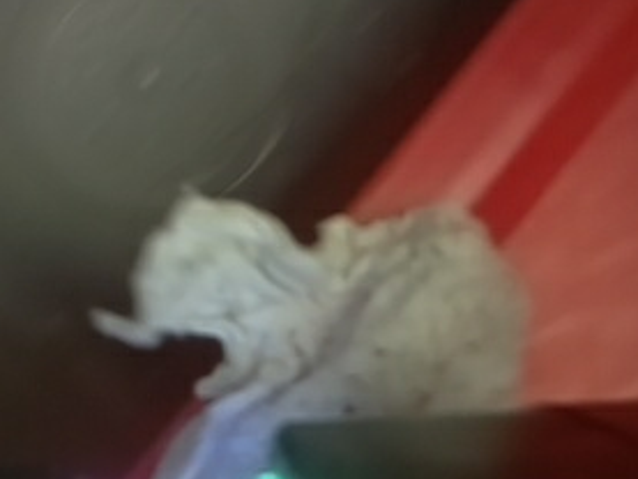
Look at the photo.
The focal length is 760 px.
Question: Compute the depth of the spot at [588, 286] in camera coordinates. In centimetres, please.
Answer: 9.5 centimetres

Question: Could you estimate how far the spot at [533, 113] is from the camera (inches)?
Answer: 3.2 inches

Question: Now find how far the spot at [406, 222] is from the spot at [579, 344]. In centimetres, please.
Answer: 3.0 centimetres

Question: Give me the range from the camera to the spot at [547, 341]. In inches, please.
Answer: 3.7 inches

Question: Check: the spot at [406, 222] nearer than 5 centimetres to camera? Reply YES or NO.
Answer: NO

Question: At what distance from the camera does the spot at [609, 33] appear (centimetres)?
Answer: 8.5 centimetres

